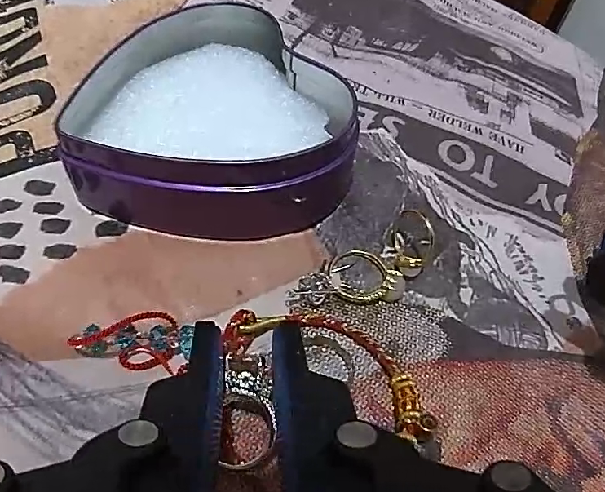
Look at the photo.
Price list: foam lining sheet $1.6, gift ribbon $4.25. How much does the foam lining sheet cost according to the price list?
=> The foam lining sheet costs $1.6.
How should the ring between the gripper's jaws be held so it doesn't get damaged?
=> Gently, with a light grip
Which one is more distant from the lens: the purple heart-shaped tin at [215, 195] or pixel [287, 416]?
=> The purple heart-shaped tin at [215, 195].
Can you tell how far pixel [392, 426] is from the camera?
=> Approx. 0.133 m.
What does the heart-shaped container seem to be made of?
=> Painted metal
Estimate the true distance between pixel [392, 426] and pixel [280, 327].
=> Approx. 0.047 m.
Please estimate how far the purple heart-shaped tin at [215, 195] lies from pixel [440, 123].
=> Approx. 0.110 m.
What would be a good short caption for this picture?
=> Gripper picking up a ring among jewelry
